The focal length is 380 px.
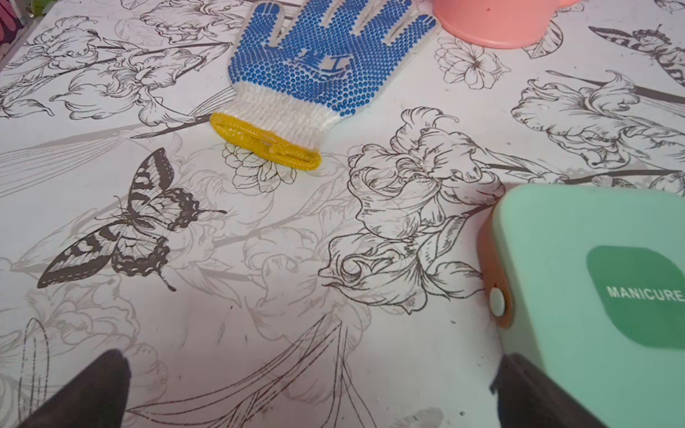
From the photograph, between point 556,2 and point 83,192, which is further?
point 556,2

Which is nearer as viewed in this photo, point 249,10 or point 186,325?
point 186,325

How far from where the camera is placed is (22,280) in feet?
0.585

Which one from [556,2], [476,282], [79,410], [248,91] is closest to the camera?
[79,410]

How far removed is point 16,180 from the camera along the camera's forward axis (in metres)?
0.207

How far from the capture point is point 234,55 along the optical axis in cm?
27.5

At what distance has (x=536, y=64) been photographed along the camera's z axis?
0.299 meters

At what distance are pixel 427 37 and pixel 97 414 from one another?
310mm

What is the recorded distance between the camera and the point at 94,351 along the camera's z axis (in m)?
0.166

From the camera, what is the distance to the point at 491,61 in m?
0.298

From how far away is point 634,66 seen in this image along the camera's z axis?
306mm

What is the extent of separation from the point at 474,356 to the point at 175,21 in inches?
12.59

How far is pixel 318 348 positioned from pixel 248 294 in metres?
0.040

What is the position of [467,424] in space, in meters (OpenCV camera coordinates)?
(0.049, 0.077, 0.166)

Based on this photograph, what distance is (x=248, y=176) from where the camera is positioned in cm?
22.1

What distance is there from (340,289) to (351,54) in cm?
17.4

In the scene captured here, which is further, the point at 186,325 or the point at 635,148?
the point at 635,148

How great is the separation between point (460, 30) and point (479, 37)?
0.016m

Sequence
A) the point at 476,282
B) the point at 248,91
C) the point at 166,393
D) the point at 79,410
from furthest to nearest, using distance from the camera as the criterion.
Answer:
the point at 248,91
the point at 476,282
the point at 166,393
the point at 79,410

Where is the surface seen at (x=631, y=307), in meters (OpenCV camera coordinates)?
(0.114, 0.033, 0.166)

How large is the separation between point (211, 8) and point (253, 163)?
182 millimetres

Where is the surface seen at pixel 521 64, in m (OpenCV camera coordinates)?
(0.140, -0.111, 0.298)

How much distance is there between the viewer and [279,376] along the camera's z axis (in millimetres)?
168
